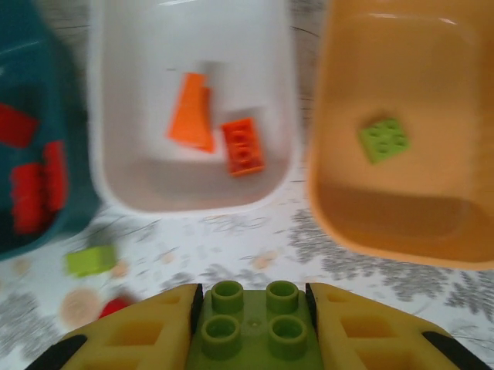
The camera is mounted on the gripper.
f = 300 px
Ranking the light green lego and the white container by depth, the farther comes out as the white container.
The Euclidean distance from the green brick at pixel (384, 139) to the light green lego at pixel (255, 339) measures nine inches.
